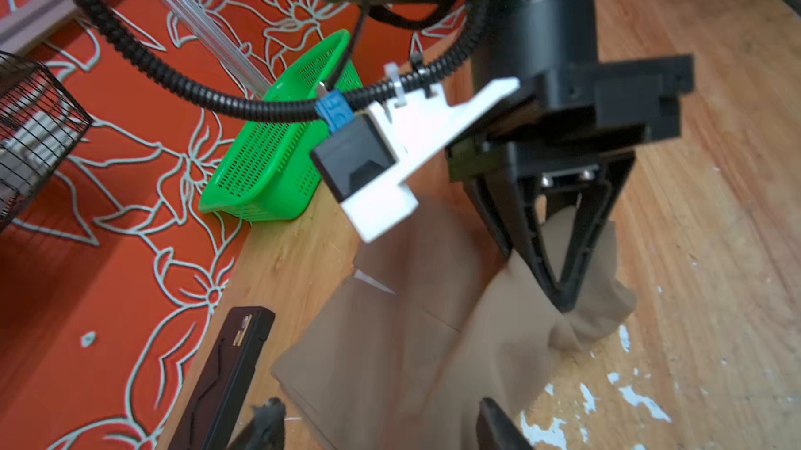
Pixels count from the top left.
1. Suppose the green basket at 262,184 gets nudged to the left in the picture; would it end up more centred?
no
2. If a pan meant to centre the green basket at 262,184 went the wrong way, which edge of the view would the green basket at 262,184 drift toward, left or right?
left
